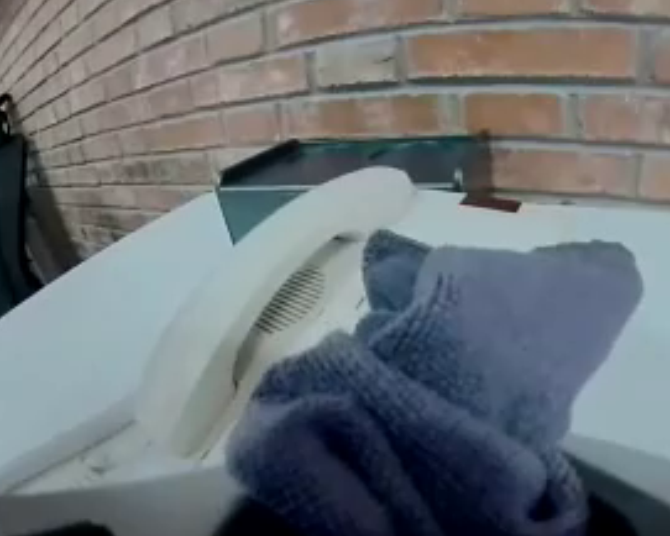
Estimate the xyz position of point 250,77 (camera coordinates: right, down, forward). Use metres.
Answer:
(-0.124, -0.251, 0.488)

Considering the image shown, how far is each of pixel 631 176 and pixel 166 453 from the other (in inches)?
16.17

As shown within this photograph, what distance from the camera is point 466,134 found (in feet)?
1.176

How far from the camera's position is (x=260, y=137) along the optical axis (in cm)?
53.1

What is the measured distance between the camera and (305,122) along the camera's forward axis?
0.472 metres

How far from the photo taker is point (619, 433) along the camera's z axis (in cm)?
13.4

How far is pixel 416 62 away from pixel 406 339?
1.195 ft

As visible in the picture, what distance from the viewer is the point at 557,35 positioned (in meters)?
0.257

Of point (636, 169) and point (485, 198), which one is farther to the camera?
point (636, 169)

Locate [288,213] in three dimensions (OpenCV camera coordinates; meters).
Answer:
(-0.027, -0.031, 0.221)

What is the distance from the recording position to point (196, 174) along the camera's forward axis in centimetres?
66.2

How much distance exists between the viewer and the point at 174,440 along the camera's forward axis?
0.164m

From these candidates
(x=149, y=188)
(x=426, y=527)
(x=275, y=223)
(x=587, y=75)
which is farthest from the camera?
(x=149, y=188)

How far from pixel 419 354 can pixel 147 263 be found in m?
0.444

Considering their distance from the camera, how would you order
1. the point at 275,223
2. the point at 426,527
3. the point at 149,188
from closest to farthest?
the point at 426,527 < the point at 275,223 < the point at 149,188

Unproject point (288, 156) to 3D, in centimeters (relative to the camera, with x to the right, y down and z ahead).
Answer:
(-5.7, -12.5, 42.9)

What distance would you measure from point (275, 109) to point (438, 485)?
50.4cm

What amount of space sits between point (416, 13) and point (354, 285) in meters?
0.298

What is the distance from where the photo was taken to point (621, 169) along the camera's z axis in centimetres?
27.7

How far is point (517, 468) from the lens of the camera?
0.062 meters

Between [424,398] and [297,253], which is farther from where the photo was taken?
[297,253]

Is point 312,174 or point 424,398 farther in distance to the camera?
point 312,174
